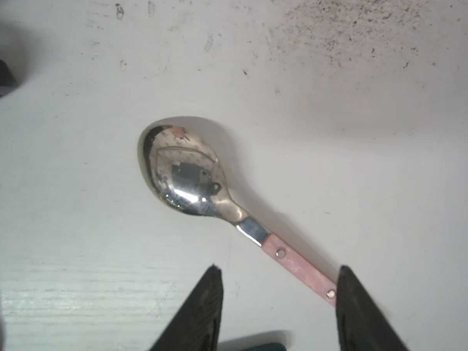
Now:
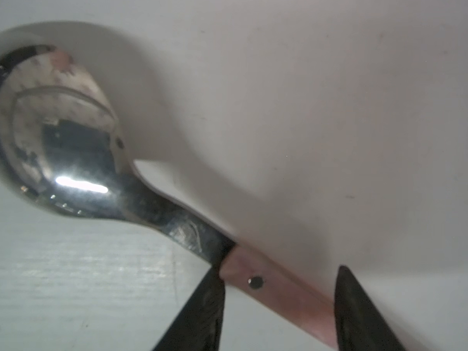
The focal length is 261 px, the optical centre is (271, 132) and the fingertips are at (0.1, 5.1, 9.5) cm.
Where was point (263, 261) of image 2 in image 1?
[283, 243]
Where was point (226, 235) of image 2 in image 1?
[265, 228]
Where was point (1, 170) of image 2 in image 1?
[150, 184]
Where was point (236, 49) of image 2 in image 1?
[272, 133]
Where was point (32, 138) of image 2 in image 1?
[166, 169]
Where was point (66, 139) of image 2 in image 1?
[183, 172]
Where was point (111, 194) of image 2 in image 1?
[206, 202]
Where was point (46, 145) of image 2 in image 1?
[173, 174]
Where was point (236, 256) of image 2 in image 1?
[271, 240]
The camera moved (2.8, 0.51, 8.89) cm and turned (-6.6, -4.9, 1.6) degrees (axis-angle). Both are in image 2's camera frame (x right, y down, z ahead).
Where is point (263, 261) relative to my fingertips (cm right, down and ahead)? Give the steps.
In image 1: (283, 243)
Lens distortion: small, but non-square pixels can throw off triangulation
Depth ≈ 9.0 cm
Right of the camera ≈ -0.3 cm
Down from the camera ≈ 4.1 cm
Offset = (right, down, depth) − fingertips = (-0.3, 4.1, 9.0) − (0.1, 5.1, 9.5) = (-0.4, -1.0, -0.5) cm
If I closed now, would that point be between the fingertips? maybe
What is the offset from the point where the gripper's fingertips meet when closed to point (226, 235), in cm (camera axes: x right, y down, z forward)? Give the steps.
In image 1: (265, 228)
Lens distortion: small
Without the rotation = (265, 228) rotated by (6.6, 4.9, -1.6) degrees = (289, 195)
Shift in x = 289 − 226 = 63 px
Pixels from centre = 289 − 271 = 18 px
Depth = (focal length × move right − pixels from centre × move ahead) / shift = (261 × 2.8 − 18 × 8.89) / 63 = (730.8 − 160.02) / 63 = 570.78 / 63 = 9.1 cm
Right of the camera ≈ -1.6 cm
Down from the camera ≈ 3.3 cm
Offset = (right, down, depth) − fingertips = (-1.6, 3.3, 9.1) − (0.1, 5.1, 9.5) = (-1.7, -1.8, -0.4) cm
If I closed now, would that point be between the fingertips? maybe
